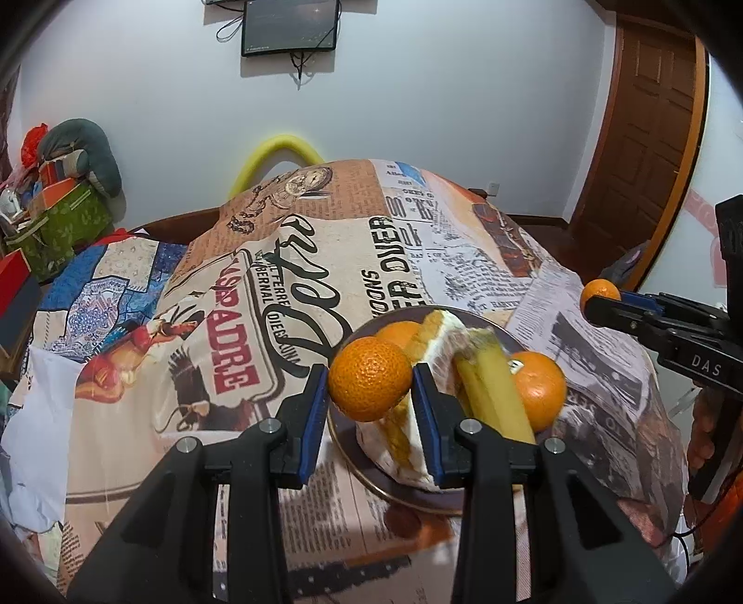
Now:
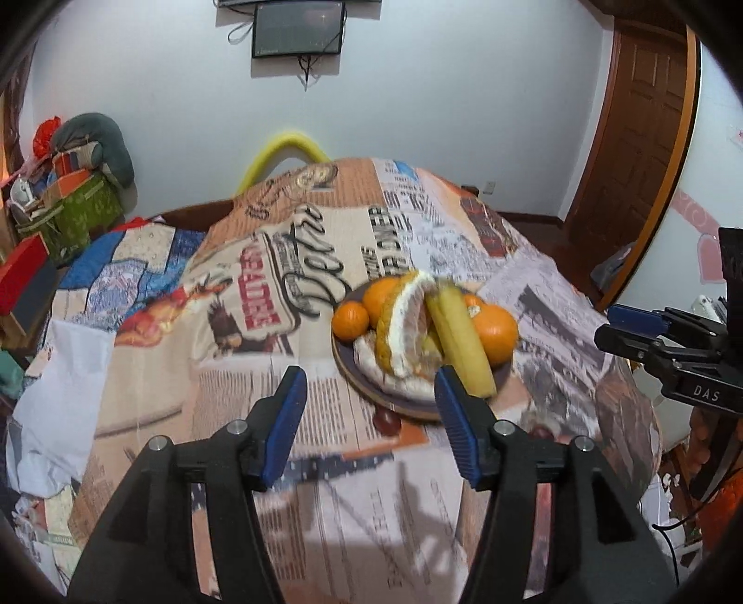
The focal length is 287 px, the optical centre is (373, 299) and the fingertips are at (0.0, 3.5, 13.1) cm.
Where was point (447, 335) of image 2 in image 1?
[482, 400]
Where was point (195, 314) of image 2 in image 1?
[158, 364]
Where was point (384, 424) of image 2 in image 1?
[397, 522]
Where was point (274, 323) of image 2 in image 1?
[250, 381]
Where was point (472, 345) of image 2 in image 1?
[513, 411]
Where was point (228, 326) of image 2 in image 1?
[194, 385]
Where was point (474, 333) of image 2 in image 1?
[516, 397]
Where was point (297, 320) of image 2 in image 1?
[280, 378]
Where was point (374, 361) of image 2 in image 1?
[383, 446]
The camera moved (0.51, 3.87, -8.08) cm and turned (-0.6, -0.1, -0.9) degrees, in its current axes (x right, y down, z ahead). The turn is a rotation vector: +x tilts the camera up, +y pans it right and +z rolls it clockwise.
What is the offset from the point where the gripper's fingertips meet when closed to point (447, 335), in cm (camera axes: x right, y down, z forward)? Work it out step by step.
Same point in image 1: (482, 400)
Lens distortion: too large to triangulate
Depth by eye ≈ 23.8 cm
Right of the camera ≈ 6.3 cm
Down from the camera ≈ 3.1 cm
From the fingertips = (right, down, depth) - fingertips = (6.3, 3.1, 23.8) - (0.0, 3.5, 13.1) = (6.3, -0.4, 10.7) cm
Between the fingers? no
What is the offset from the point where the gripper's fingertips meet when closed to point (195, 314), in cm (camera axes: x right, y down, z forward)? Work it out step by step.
Same point in image 1: (158, 364)
Lens distortion: too large to triangulate
Depth by eye ≈ 28.7 cm
Right of the camera ≈ -20.6 cm
Down from the camera ≈ 1.7 cm
From the fingertips = (right, down, depth) - fingertips = (-20.6, 1.7, 28.7) - (0.0, 3.5, 13.1) = (-20.6, -1.8, 15.6) cm
Between the fingers? no
